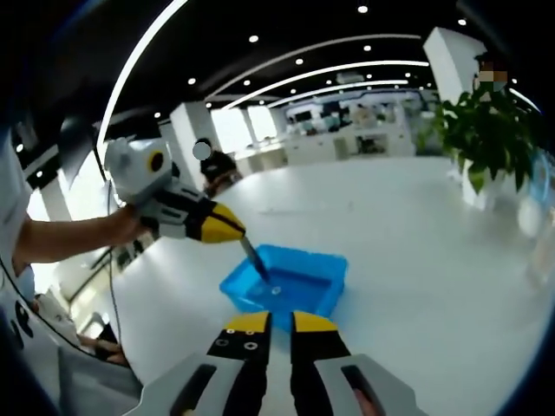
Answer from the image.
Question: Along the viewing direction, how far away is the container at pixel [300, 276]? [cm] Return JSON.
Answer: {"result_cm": 31.2}

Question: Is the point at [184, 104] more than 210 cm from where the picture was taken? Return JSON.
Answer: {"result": true}

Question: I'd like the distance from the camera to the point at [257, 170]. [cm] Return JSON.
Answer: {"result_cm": 309.0}

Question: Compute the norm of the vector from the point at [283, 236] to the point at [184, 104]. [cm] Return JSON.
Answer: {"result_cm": 386.8}

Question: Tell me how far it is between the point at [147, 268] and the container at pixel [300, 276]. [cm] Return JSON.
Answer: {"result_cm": 51.8}

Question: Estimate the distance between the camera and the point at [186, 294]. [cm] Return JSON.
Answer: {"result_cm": 34.6}

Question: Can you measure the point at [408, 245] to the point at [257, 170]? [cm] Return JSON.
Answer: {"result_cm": 301.8}

